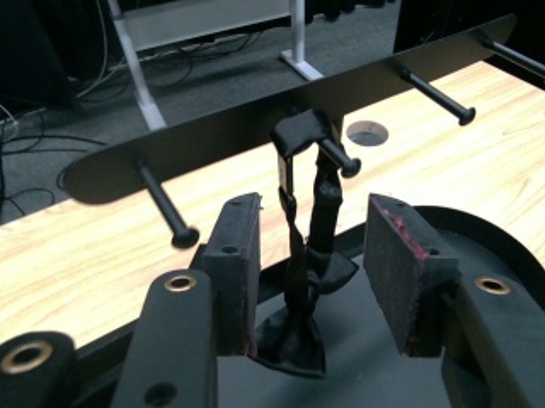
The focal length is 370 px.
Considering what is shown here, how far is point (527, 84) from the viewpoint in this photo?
19.23 inches

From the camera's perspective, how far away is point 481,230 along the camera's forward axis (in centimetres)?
31.2

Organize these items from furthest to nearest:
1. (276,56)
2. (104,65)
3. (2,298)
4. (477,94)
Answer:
(276,56), (104,65), (477,94), (2,298)

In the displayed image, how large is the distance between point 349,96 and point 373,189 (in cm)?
22.1

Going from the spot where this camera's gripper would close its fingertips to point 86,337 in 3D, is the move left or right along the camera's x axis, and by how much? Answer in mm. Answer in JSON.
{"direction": "left", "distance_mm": 157}

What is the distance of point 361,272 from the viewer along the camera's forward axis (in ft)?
1.022

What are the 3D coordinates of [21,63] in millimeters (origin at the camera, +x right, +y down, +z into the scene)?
(-906, -507, 1337)

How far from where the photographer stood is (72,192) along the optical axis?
126 mm

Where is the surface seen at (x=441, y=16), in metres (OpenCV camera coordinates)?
(0.590, -0.656, 1.271)

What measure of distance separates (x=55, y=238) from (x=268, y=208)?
0.206 m

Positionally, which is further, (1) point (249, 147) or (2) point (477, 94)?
(2) point (477, 94)

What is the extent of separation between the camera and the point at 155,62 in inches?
74.13

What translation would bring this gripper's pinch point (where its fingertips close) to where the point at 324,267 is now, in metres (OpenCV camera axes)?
(0.022, 0.033, 0.121)

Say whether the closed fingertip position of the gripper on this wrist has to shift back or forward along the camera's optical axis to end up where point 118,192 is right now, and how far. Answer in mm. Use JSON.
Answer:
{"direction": "forward", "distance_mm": 24}

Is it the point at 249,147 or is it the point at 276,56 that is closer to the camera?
the point at 249,147

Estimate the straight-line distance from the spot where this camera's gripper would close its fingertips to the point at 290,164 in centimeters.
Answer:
4.1

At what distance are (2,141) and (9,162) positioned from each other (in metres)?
0.152

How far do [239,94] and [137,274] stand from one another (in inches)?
56.86

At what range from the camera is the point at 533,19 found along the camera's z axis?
900 mm

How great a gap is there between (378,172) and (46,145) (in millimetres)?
1501

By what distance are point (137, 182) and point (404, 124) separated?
1.248ft

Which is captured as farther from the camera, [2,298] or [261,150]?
[261,150]

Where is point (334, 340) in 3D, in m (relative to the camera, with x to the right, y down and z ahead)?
(0.047, 0.103, 0.275)

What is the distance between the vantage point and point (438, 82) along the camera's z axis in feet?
1.639

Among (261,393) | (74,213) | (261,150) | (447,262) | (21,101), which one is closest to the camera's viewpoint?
(447,262)

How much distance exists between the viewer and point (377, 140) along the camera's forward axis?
1.404 feet

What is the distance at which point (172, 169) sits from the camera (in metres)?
0.144
